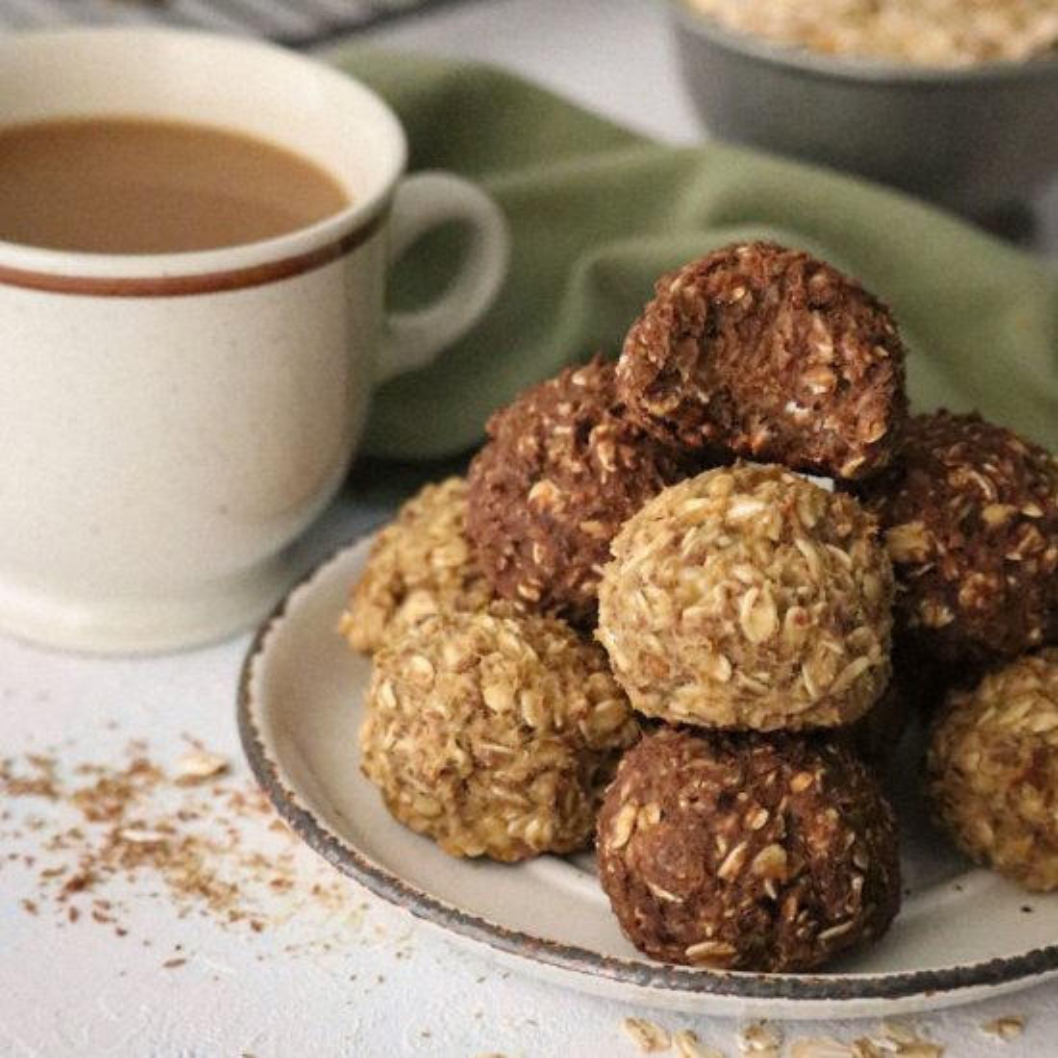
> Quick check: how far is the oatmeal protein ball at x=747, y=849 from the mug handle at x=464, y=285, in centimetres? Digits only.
17.4
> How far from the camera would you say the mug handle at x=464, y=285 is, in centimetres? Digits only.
56.5
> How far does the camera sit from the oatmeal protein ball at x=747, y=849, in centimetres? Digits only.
42.3
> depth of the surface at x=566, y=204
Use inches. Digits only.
24.1
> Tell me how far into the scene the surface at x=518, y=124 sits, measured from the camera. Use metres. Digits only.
0.636
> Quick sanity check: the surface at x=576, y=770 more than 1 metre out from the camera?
no
